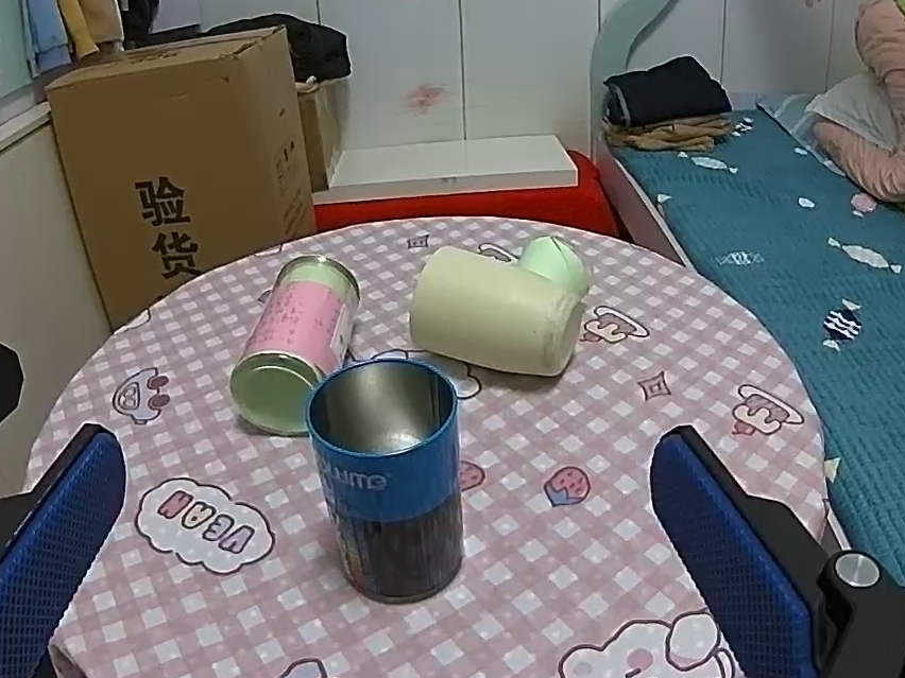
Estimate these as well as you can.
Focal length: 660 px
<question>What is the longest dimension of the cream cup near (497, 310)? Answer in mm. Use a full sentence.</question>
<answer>The physical length of the cream cup near (497, 310) comes to roughly 113 mm.</answer>
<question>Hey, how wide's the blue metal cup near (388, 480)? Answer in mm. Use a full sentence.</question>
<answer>In reality, the blue metal cup near (388, 480) is 59 mm wide.</answer>
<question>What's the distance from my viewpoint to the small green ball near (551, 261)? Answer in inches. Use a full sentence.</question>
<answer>The camera is separated from the small green ball near (551, 261) by 18.9 in.</answer>
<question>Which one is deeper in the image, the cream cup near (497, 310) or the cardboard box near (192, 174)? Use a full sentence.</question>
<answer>Comparing the cream cup near (497, 310) and the cardboard box near (192, 174), the more distant object is the cardboard box.</answer>
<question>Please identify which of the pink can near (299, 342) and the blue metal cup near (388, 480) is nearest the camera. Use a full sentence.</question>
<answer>Of the blue metal cup near (388, 480) and the pink can near (299, 342), the one nearer the lens is the blue metal cup.</answer>
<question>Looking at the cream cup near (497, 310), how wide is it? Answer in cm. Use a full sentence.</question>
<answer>Measured across, the cream cup near (497, 310) comes to 7.1 cm.</answer>
